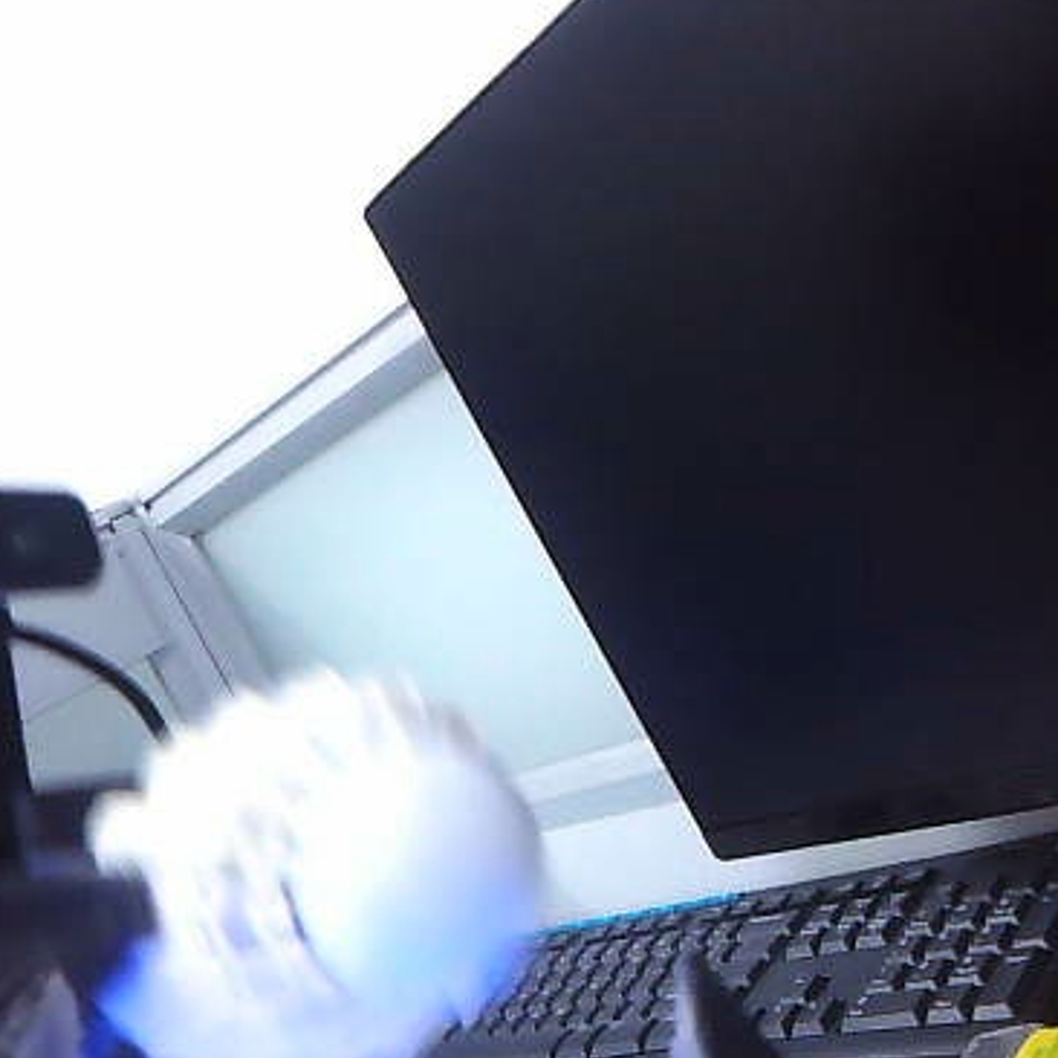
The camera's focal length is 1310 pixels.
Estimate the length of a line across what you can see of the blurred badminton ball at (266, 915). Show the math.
Real size ≈ 6.8 cm
Edge pixels: (113, 1026), (491, 754)
Size in the image = √((491 − 113)² + (1026 − 754)²) = 466 px
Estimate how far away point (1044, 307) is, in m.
0.391
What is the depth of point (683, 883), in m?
0.721
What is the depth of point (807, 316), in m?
0.445
